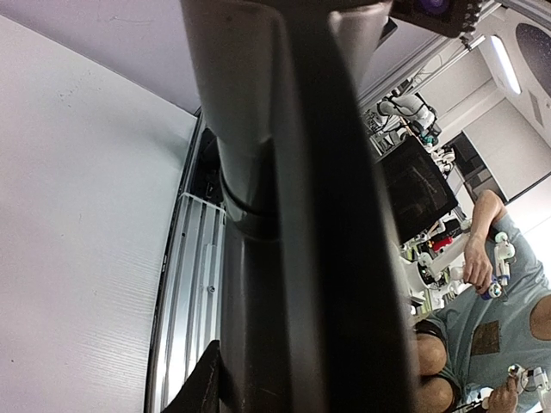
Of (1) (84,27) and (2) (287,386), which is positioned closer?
(2) (287,386)

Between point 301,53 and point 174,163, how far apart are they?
22.16 inches

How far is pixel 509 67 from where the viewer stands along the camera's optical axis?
9.742 ft

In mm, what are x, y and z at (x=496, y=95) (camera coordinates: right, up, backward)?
(4405, 2032, -4219)

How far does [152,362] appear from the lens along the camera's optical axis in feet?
1.11

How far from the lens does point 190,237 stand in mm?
493

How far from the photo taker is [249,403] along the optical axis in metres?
0.07

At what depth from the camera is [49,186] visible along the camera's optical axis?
0.36 meters

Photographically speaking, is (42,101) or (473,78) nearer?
(42,101)

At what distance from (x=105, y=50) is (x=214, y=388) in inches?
29.27

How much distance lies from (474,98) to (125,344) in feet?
21.00

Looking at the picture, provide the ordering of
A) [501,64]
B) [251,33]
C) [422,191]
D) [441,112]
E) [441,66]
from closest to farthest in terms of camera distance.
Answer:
[251,33], [422,191], [441,66], [501,64], [441,112]

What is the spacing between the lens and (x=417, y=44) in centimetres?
56.2

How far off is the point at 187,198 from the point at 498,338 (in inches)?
38.94

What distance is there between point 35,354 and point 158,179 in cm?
36.8

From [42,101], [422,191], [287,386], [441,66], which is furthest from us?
[441,66]

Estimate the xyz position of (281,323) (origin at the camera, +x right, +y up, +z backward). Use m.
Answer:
(0.003, -0.033, -0.074)

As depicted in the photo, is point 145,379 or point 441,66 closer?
point 145,379

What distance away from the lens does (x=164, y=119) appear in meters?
0.62

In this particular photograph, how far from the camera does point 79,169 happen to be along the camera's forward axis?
41.5 centimetres

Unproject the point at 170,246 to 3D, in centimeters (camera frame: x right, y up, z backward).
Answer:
(-16.2, -7.5, -46.2)

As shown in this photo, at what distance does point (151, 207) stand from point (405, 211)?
140.4cm

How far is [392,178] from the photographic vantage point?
1.51 meters
